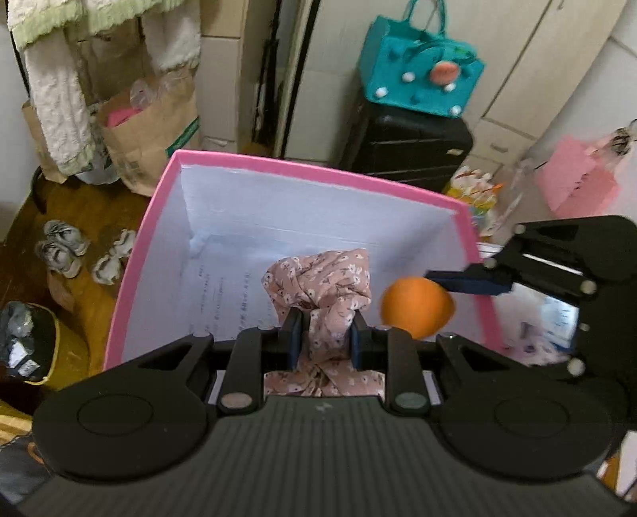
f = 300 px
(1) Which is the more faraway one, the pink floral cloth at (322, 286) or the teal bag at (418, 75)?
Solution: teal bag
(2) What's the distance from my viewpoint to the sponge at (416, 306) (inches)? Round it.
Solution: 6
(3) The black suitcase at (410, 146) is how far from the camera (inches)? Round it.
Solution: 30
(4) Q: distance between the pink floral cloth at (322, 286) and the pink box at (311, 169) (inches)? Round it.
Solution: 3
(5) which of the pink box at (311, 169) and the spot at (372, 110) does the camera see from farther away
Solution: spot at (372, 110)
